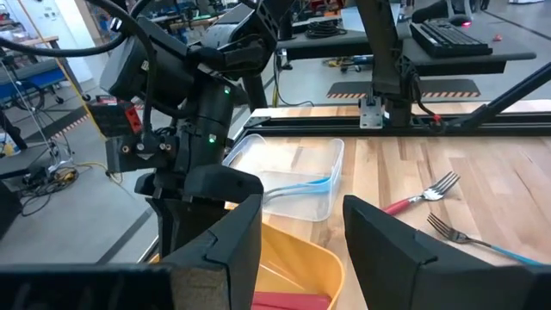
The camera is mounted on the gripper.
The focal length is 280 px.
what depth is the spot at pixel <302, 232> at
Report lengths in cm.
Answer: I'd say 43.1 cm.
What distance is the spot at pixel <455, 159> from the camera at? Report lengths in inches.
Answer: The spot at pixel <455, 159> sits about 20.5 in away.
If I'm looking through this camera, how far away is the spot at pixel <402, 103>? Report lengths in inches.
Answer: It's 23.7 in away.
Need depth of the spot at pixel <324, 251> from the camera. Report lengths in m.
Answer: Close to 0.299 m.
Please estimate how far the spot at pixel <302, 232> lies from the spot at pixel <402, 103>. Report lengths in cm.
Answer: Just about 37.0 cm.
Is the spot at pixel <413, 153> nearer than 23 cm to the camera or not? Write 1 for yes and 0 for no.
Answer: 0
